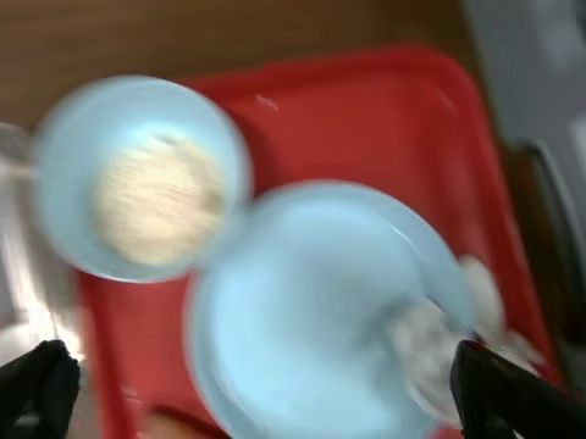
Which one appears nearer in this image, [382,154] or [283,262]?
[283,262]

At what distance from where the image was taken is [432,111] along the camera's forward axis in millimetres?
306

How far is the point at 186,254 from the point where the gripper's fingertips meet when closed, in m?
0.164

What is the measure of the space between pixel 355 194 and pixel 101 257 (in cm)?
16.9

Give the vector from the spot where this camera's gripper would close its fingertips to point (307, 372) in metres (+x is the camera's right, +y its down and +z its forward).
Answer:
(0.017, 0.069, 0.173)

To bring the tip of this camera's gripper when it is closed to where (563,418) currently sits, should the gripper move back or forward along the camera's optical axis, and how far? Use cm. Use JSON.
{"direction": "back", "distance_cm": 3.1}

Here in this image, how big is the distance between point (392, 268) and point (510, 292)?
0.087 meters

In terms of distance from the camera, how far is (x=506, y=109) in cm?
30.5

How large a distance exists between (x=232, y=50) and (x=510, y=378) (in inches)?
10.84

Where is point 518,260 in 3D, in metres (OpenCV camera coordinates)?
(0.158, 0.029, 0.289)

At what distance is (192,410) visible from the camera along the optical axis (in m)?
0.256

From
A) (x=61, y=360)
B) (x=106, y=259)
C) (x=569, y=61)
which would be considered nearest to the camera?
(x=61, y=360)

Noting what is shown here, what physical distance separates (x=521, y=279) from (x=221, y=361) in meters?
0.216

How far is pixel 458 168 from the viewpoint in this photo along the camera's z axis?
0.304 metres

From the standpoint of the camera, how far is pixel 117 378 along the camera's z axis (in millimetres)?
249

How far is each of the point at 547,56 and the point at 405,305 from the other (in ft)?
0.610

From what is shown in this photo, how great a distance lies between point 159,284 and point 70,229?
0.067 m

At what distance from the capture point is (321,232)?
27.9cm

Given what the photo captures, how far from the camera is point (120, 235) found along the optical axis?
0.815ft

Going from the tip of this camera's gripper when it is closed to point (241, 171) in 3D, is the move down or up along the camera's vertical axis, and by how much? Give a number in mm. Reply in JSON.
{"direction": "up", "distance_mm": 63}

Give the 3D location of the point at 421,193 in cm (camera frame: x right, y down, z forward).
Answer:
(9.4, -1.9, 29.8)

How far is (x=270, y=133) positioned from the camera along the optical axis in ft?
0.931

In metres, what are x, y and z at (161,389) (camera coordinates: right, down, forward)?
(-0.087, 0.112, 0.255)

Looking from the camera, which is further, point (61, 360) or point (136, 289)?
point (136, 289)

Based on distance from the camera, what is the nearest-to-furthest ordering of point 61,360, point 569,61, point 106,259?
point 61,360 → point 106,259 → point 569,61

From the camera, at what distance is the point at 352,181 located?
0.952ft

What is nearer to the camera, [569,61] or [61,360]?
[61,360]
